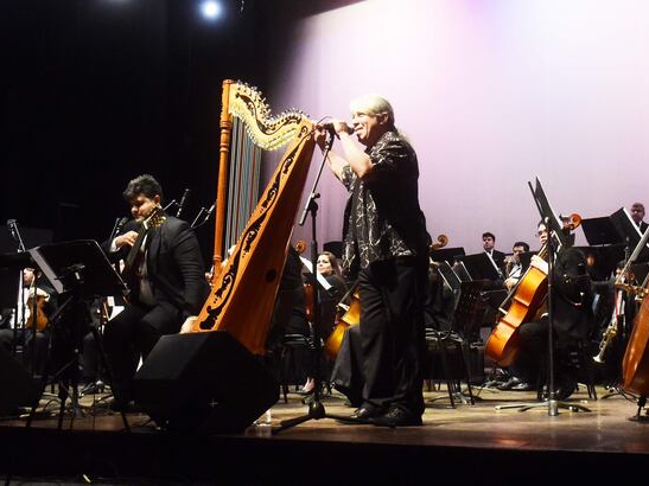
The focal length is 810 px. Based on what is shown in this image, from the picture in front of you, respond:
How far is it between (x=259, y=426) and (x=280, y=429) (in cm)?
19

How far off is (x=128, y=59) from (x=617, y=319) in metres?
7.03

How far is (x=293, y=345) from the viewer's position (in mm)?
6728

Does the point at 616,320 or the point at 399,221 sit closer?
the point at 399,221

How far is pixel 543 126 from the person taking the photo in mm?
9482

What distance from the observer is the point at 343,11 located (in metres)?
10.9

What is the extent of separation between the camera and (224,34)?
36.5ft

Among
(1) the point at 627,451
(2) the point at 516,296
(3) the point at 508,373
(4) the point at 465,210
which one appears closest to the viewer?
(1) the point at 627,451

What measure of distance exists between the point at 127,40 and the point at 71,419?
778 centimetres

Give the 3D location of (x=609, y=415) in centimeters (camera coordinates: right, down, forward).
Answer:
(159, 96, 454)

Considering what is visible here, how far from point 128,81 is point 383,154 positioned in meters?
7.71

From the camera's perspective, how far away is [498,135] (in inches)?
384

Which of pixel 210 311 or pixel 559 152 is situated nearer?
pixel 210 311

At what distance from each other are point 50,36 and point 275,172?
7585mm

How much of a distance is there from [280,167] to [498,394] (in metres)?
4.01

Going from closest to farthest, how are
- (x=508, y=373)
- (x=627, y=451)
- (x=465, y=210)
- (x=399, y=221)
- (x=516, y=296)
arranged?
(x=627, y=451) → (x=399, y=221) → (x=516, y=296) → (x=508, y=373) → (x=465, y=210)

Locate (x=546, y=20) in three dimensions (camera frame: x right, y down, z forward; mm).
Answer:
(2588, -2596, 9490)

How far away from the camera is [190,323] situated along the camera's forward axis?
4252 mm

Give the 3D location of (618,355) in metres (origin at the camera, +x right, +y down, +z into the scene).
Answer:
(2.73, 1.04, 7.55)

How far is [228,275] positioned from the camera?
3822 mm

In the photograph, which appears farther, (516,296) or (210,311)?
(516,296)

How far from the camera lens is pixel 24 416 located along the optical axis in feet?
14.4

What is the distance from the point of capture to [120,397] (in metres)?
4.24
